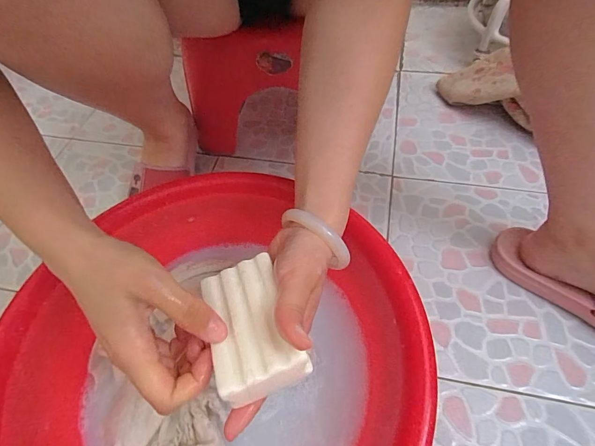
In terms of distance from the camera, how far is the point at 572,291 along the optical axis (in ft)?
1.353

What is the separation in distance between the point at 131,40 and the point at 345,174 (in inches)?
7.19

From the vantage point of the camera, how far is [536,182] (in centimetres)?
53.1

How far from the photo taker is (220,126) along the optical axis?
22.72 inches

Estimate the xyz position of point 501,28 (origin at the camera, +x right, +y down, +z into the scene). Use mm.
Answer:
(361, -344, 628)

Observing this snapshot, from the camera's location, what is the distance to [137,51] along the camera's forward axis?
0.820ft

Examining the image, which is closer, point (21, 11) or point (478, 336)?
point (21, 11)

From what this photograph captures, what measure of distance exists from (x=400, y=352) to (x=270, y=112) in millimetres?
508

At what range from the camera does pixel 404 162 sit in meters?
0.583

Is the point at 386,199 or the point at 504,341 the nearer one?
the point at 504,341

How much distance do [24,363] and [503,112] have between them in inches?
28.93

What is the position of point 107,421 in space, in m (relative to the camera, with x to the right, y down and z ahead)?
(-0.188, 0.195, 0.350)

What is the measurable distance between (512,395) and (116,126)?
74.7 cm

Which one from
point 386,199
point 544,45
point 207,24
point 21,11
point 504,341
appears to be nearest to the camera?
point 21,11

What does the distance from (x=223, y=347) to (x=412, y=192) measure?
1.323ft

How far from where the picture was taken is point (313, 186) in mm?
299

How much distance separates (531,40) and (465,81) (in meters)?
0.380

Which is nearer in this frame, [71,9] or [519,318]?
[71,9]

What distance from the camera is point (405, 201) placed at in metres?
0.540

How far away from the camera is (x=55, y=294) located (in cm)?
35.1

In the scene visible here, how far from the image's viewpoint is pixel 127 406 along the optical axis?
0.343m

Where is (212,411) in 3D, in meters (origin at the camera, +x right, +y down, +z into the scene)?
(-0.083, 0.184, 0.347)

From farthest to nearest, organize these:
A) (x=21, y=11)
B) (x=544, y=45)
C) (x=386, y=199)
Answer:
(x=386, y=199) → (x=544, y=45) → (x=21, y=11)
